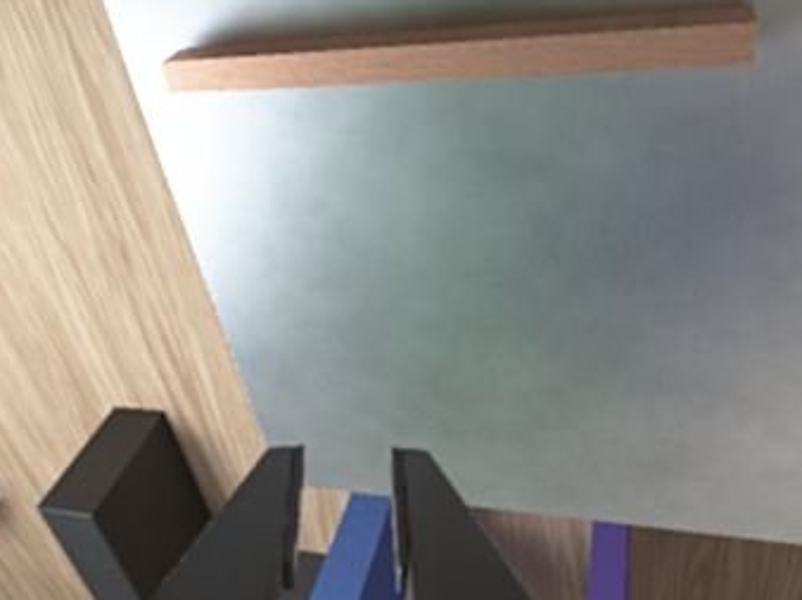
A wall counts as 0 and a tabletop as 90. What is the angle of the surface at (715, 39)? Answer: 89 degrees
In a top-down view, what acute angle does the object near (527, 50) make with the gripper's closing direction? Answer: 11 degrees
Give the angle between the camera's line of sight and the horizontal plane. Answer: 51 degrees
